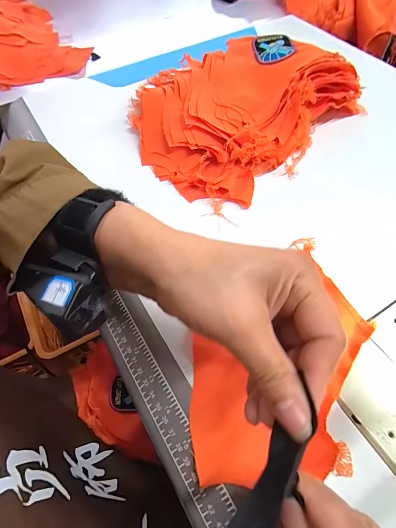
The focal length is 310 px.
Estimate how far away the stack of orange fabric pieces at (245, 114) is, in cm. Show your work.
Edges: (154, 176), (322, 49)
Real size ≈ 25.4 cm
Size in pixels = sqrt((322 - 154)^2 + (176 - 49)^2) = 211 px
Distance = focal length * real size / size in pixels = 310 * 25.4 / 211 = 37.3 cm
